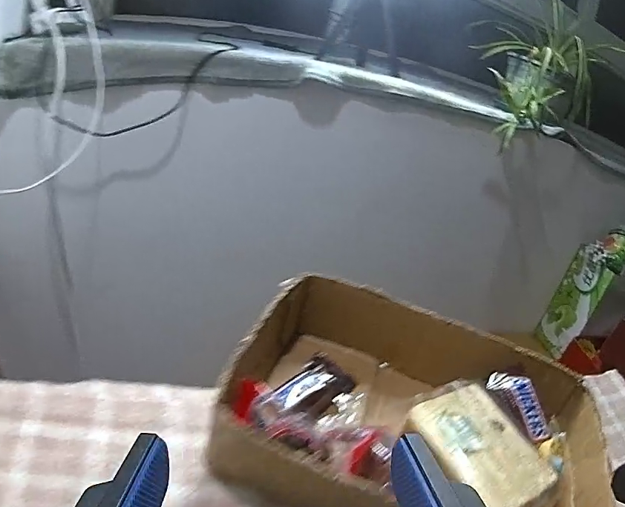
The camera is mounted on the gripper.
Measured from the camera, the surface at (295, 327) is 36.5 cm away.
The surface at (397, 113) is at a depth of 63.3 cm.
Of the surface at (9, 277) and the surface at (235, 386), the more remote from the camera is the surface at (9, 277).
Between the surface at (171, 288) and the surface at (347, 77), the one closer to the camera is the surface at (347, 77).
